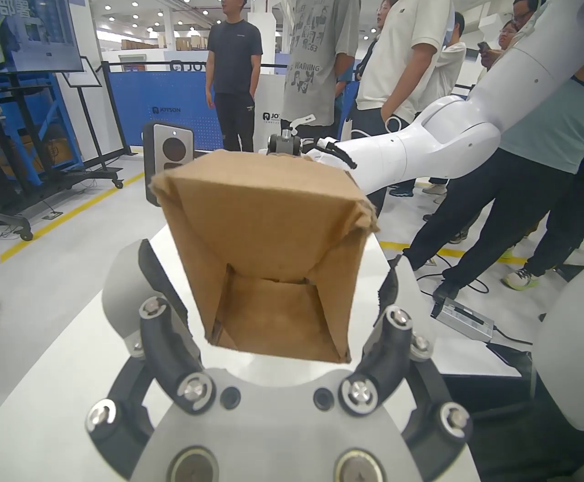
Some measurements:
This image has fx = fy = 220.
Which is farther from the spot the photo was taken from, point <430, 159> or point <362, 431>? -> Point <430, 159>.
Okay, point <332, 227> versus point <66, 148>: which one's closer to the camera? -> Point <332, 227>.
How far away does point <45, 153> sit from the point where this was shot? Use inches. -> ~71.3 inches.
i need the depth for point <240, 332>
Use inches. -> ~4.2 inches.
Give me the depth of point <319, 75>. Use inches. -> ~44.3 inches.
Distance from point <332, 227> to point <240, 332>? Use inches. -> ~2.7 inches.
